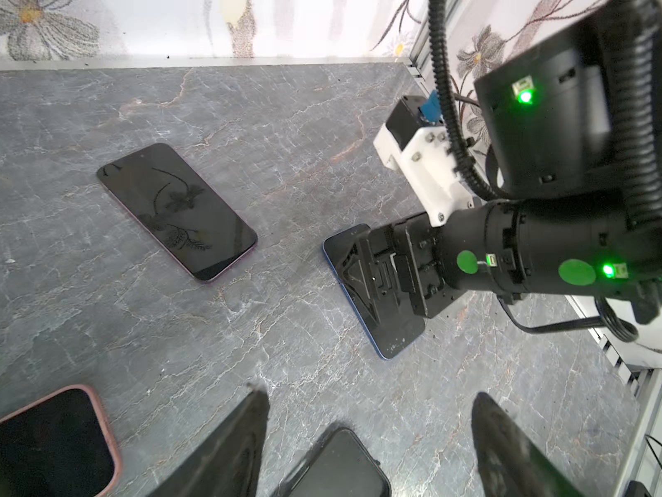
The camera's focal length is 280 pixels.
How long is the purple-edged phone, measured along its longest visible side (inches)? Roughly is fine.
approx. 6 inches
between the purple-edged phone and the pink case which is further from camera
the purple-edged phone
